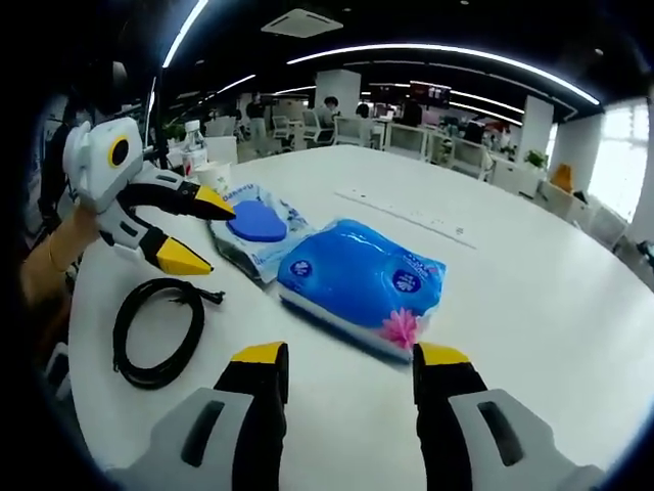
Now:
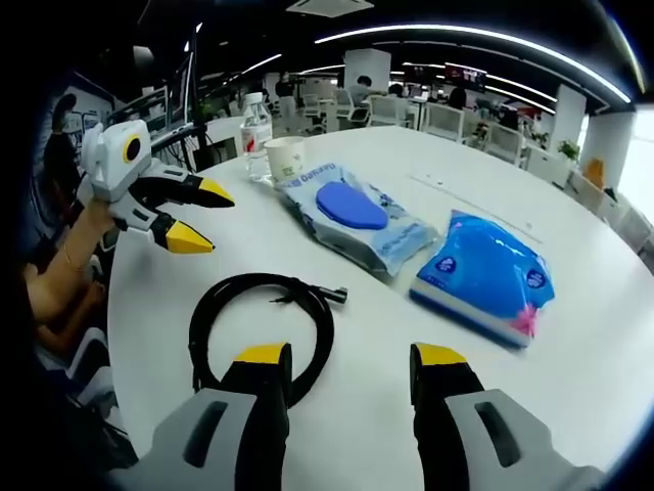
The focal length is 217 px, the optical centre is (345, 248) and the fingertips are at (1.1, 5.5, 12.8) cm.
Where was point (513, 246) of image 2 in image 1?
[378, 244]
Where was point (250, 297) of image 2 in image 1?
[159, 297]
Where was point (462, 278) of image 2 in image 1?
[317, 283]
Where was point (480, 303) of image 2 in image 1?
[340, 310]
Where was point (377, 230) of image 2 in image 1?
[272, 242]
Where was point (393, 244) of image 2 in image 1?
[276, 254]
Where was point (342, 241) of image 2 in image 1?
[234, 253]
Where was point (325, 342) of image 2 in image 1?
[193, 332]
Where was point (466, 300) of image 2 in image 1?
[325, 306]
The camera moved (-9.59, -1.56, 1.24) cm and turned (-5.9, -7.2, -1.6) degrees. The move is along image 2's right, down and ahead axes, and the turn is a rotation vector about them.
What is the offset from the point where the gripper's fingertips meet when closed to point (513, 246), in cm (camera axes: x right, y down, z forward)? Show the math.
Same point in image 1: (378, 244)
Lens distortion: too large to triangulate
Depth by eye ≈ 14.2 cm
Right of the camera ≈ 14.1 cm
Down from the camera ≈ -0.2 cm
From the fingertips = (right, down, depth) - fingertips = (14.1, -0.2, 14.2) - (1.1, 5.5, 12.8) = (13.0, -5.7, 1.4) cm
Between the fingers? no
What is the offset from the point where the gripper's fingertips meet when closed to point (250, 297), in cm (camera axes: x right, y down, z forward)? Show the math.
Same point in image 1: (159, 297)
Lens distortion: too large to triangulate
Depth by eye ≈ 19.0 cm
Right of the camera ≈ -9.1 cm
Down from the camera ≈ 4.7 cm
From the fingertips = (right, down, depth) - fingertips = (-9.1, 4.7, 19.0) - (1.1, 5.5, 12.8) = (-10.2, -0.8, 6.2) cm
Between the fingers? no
